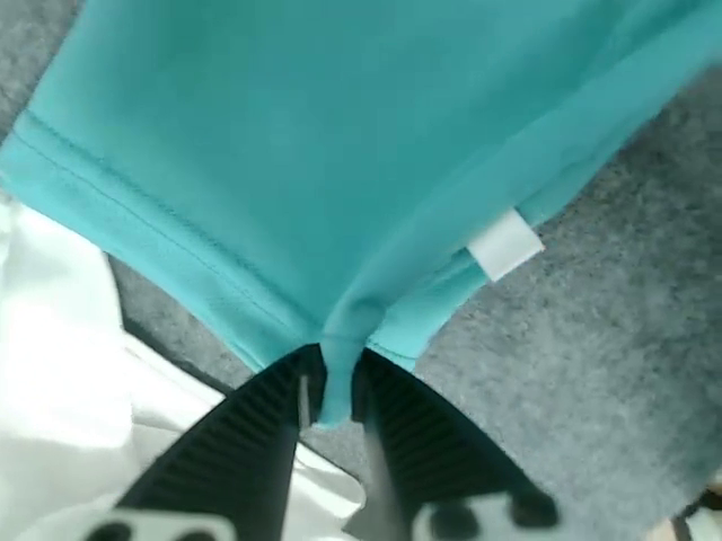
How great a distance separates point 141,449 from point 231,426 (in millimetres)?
109

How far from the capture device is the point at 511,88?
0.140 metres

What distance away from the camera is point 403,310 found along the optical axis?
6.34 inches

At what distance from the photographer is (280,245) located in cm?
15.4

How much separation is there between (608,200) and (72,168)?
0.530 feet

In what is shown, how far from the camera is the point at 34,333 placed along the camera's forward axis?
0.161m

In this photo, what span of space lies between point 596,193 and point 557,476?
11.2cm

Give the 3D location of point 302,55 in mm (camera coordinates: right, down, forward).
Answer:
(-15, -57, 136)

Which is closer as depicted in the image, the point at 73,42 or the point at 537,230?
the point at 73,42

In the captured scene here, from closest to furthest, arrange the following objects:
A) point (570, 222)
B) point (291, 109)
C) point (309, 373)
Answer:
point (309, 373) → point (291, 109) → point (570, 222)

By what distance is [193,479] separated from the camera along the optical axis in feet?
0.279

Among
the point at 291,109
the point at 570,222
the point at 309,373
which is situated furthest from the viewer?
the point at 570,222

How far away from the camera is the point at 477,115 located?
142 mm

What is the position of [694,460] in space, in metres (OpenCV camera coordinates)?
(0.130, 0.074, 0.198)

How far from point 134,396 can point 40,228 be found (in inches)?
2.53

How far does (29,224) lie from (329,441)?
126 millimetres

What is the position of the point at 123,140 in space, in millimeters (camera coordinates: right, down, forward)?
(-66, -37, 144)

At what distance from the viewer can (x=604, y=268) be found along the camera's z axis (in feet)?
0.562

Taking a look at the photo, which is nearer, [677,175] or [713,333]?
[677,175]

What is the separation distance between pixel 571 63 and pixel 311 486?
168mm

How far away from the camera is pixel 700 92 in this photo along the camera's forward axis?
150 mm

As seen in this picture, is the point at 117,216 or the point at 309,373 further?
the point at 117,216

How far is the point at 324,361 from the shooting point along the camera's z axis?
0.415ft
